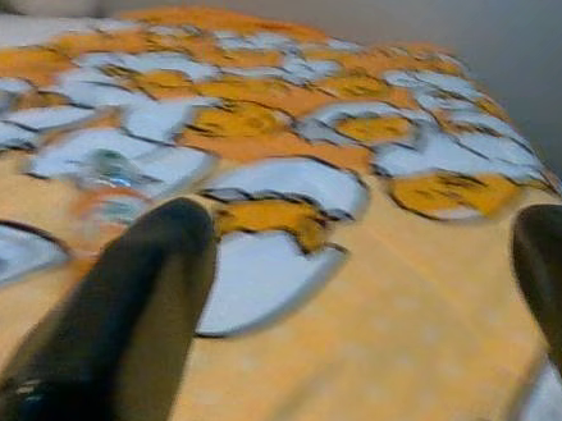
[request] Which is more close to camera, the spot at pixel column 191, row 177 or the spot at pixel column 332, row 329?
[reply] The spot at pixel column 332, row 329.
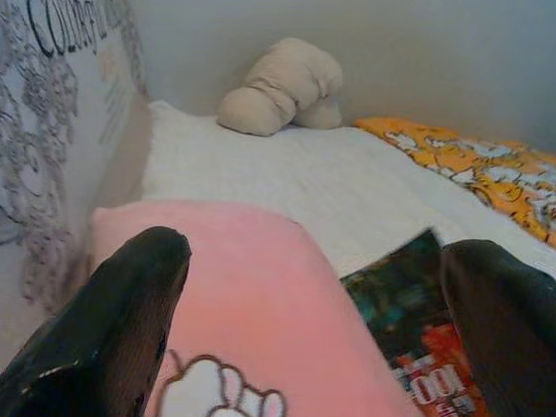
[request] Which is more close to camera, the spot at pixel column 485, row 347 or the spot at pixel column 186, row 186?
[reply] The spot at pixel column 485, row 347.
